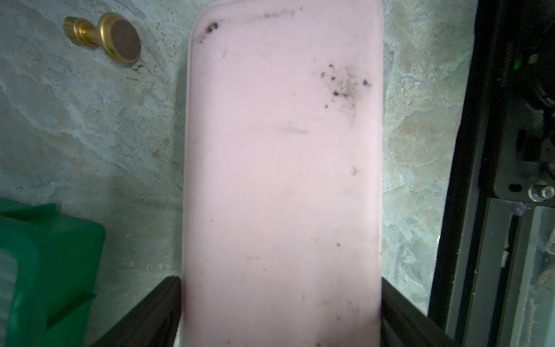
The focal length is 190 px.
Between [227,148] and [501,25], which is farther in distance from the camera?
[501,25]

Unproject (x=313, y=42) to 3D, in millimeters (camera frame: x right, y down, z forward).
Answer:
(14, -47, 73)

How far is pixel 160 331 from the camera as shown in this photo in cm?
7.8

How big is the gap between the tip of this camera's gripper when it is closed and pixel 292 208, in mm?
44

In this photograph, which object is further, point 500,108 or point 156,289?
point 500,108

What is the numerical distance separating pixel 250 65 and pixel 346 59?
3.6 centimetres

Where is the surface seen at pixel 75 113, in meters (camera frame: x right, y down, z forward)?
(-0.167, -0.048, 0.163)

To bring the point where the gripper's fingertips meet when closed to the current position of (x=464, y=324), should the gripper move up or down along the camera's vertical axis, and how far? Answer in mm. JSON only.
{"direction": "down", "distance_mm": 68}

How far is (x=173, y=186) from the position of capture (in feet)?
0.542

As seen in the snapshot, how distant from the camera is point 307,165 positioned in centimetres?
7.3

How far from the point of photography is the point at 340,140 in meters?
0.072

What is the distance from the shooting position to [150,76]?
0.160 m

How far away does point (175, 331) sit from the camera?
0.085 metres

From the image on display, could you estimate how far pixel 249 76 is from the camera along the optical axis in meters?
0.075

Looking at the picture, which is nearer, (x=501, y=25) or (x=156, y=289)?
(x=156, y=289)

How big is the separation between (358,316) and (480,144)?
18.2 centimetres

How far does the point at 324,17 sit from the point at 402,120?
0.123 m

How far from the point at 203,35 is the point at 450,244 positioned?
22.6 cm

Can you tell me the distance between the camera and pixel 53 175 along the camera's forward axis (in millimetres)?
166

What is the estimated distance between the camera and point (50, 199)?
0.550ft

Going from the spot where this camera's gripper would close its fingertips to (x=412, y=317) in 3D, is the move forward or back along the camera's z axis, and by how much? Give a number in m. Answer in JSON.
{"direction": "back", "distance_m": 0.027}

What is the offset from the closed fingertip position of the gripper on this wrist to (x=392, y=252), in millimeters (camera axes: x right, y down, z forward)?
(99, 11, 69)

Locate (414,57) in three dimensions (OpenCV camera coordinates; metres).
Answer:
(0.114, -0.090, 0.159)

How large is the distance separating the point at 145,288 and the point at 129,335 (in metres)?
0.135

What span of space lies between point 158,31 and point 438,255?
0.957 feet
